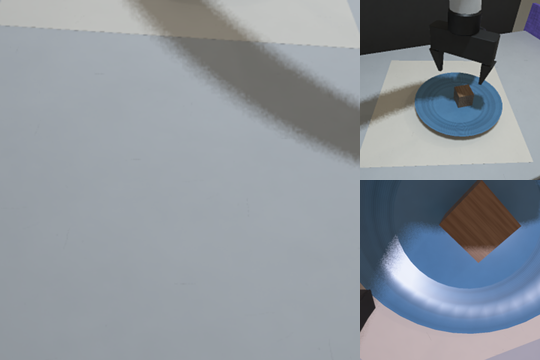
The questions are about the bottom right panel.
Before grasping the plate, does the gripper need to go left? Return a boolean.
True
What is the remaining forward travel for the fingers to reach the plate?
0.113 meters
